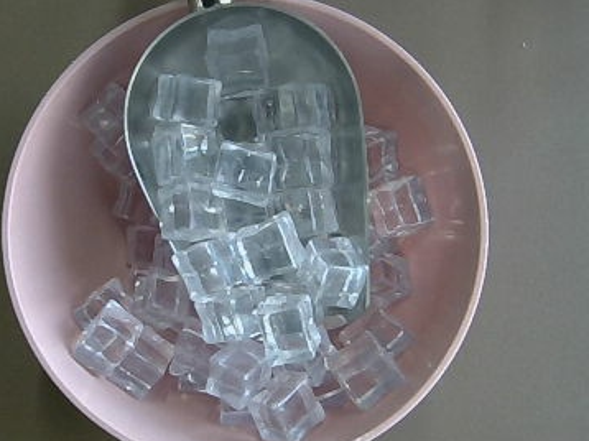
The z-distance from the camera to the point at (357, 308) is 12.7 in.
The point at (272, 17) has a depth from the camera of 12.3 in.
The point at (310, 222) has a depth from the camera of 12.8 in.
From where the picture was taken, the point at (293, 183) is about 12.8 in away.
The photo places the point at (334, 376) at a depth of 13.1 in.
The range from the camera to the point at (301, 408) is 12.8 in.
